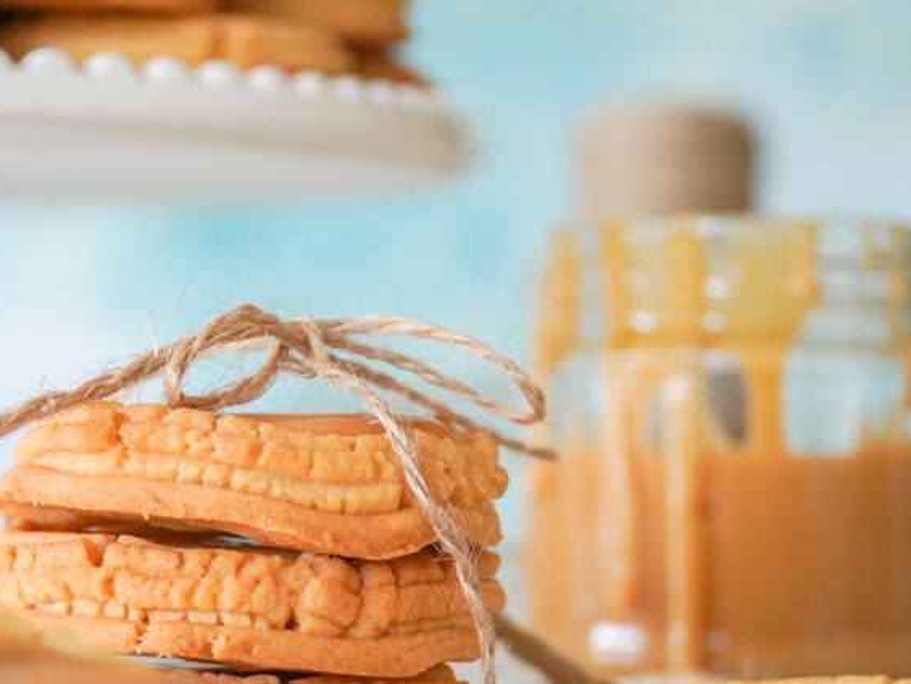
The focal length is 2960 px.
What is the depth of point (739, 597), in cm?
58.1
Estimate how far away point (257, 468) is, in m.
0.38
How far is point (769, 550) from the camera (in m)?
0.58
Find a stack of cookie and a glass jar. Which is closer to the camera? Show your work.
Stack of cookie: at (262, 573), depth: about 38.8 cm
Glass jar: at (742, 452), depth: about 58.2 cm
Comparison: 38.8 < 58.2
Closer to the camera: stack of cookie
